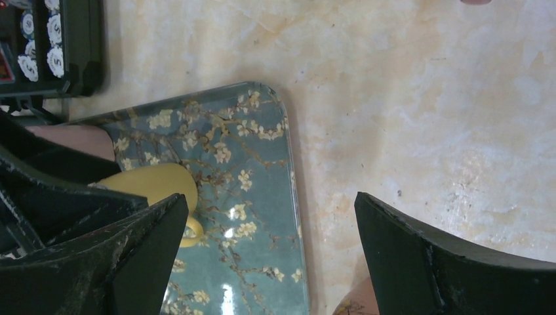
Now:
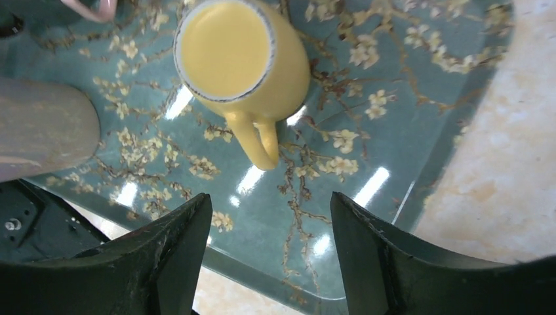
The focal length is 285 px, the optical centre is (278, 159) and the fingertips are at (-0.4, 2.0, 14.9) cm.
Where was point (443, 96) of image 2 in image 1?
[278, 155]
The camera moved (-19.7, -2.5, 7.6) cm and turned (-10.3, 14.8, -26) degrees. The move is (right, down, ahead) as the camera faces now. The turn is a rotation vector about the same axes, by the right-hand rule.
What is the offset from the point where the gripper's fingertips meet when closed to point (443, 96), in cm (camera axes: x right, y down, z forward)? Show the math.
Match in image 1: (278, 155)
Lens distortion: small
Without the rotation = (278, 155) rotated by (10.3, -14.8, 26) degrees = (218, 87)
Shift in x = 218 - 443 = -225 px
Pixels from centre = 218 - 278 = -60 px
Depth = (focal length * move right - pixels from centre * move ahead) / shift = (285 * (-19.7) - (-60) * 7.6) / (-225) = (-5614.5 - (-456)) / (-225) = -5158.5 / (-225) = 22.9 cm
Right of the camera: about 13.5 cm
Down from the camera: about -5.2 cm
From the fingertips = (right, down, depth) - fingertips = (13.5, -5.2, 22.9) - (-0.4, 2.0, 14.9) = (13.9, -7.2, 8.0) cm
Between the fingers? no
